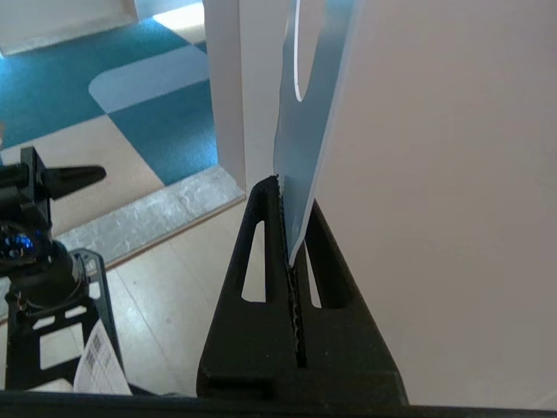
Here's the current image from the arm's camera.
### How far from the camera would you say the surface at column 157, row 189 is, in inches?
59.2 inches from the camera.

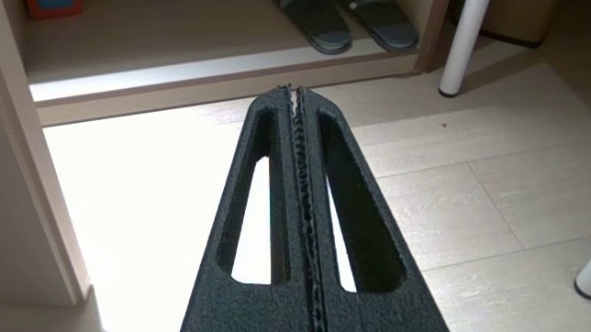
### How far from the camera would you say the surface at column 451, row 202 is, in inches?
41.5 inches from the camera.

